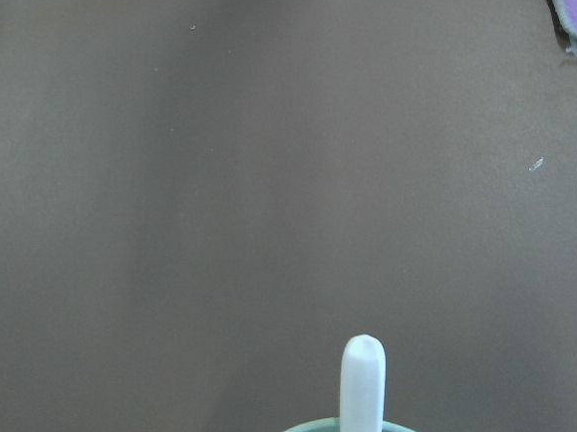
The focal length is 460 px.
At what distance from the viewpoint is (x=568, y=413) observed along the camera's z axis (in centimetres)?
21.8

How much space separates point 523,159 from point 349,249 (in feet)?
0.370

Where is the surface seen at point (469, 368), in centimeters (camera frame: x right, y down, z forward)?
(9.1, 7.7, 23.4)

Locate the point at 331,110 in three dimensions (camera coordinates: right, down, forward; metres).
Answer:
(0.028, -0.070, 0.305)

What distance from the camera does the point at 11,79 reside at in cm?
38.5

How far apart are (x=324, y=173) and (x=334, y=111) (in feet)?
0.149

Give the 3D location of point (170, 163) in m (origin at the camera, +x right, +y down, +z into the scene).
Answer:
(-0.081, -0.036, 0.318)

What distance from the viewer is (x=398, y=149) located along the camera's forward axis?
0.934ft

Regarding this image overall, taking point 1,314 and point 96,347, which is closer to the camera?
point 96,347

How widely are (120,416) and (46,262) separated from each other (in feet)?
0.386

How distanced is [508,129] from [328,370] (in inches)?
6.89

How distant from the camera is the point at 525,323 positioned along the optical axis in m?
0.235

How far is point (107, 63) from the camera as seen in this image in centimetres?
36.7

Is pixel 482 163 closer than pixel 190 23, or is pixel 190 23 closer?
pixel 482 163

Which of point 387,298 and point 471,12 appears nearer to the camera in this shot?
point 387,298

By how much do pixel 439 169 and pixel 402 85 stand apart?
6.6 centimetres

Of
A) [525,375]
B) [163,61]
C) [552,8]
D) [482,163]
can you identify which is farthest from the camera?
[163,61]

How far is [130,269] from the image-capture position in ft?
0.970

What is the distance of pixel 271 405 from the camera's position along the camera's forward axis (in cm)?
24.8

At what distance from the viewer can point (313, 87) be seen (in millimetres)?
315

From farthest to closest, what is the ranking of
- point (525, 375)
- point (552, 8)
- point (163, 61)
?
point (163, 61)
point (552, 8)
point (525, 375)

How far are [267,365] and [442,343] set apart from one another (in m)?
0.094

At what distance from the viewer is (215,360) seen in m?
0.263
